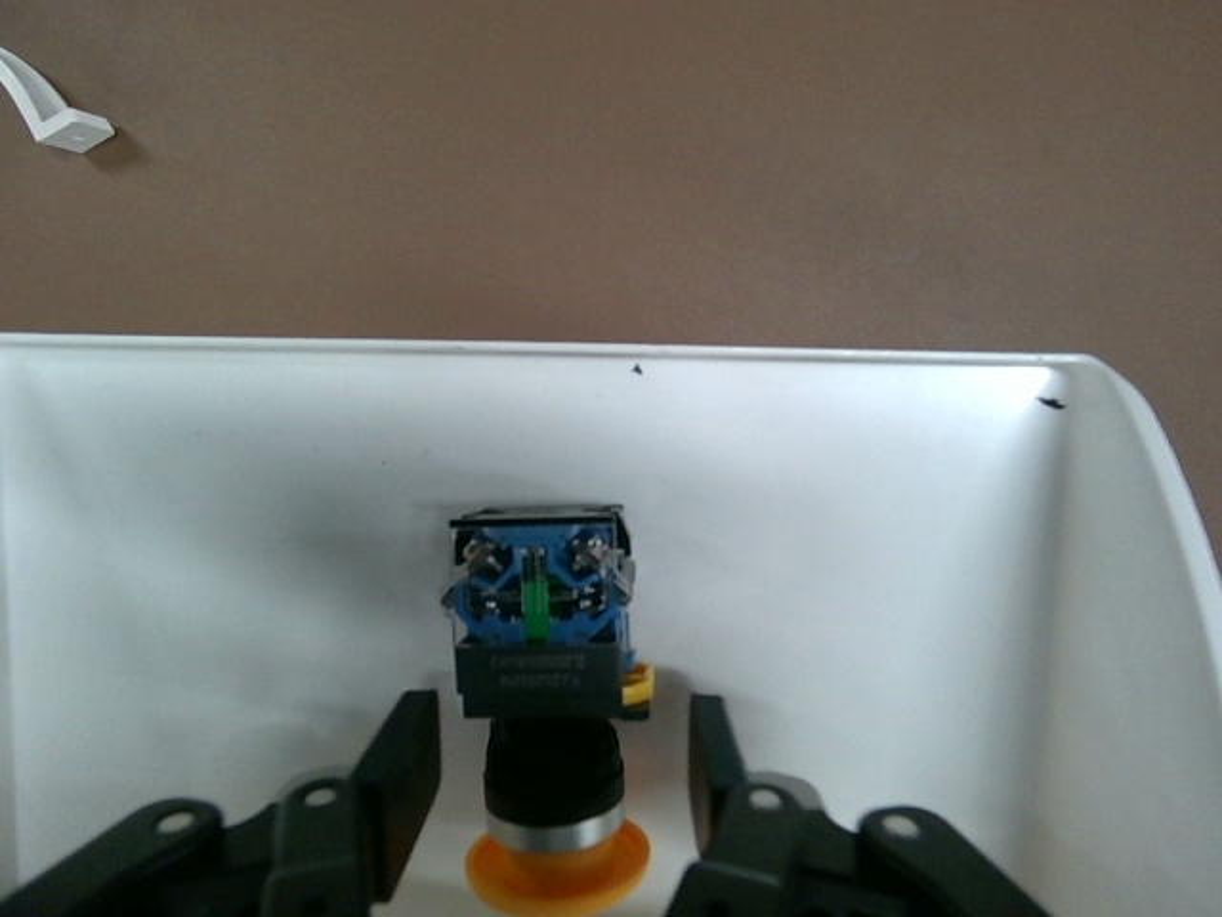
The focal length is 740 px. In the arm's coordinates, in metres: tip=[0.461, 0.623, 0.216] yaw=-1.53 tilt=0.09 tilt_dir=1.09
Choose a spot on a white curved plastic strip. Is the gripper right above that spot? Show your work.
White curved plastic strip: pixel (58, 125)
Where the gripper would land: (567, 730)
Offset right in the image ≈ -0.284 m
Offset up in the image ≈ 0.218 m
Image right, in the arm's axes = (cos(yaw), sin(yaw)) = (cos(-1.53), sin(-1.53)) = (0.041, -0.999)
Image up, in the arm's axes = (-sin(yaw), cos(yaw)) = (0.999, 0.041)
Move = offset right · image right + offset up · image up = -0.284 · (0.041, -0.999) + 0.218 · (0.999, 0.041) = (0.206, 0.293) m
New position = tip + move = (0.461, 0.623) + (0.206, 0.293) = (0.667, 0.916) m
Length of the move = √(0.206² + 0.293²) = 0.358 m
Lined up (within 0.02 m)? 0.358 ≥ 0.02, so no
